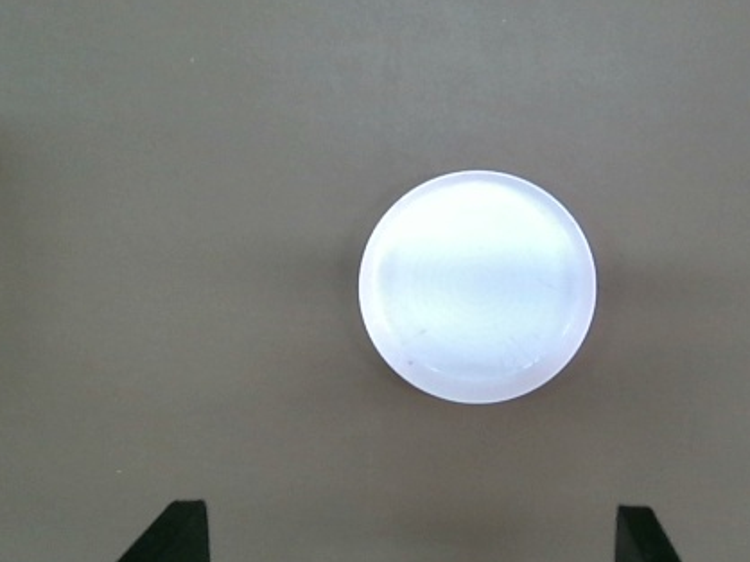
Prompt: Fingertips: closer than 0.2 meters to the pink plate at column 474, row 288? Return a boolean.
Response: false

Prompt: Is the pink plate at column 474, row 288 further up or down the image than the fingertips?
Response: up

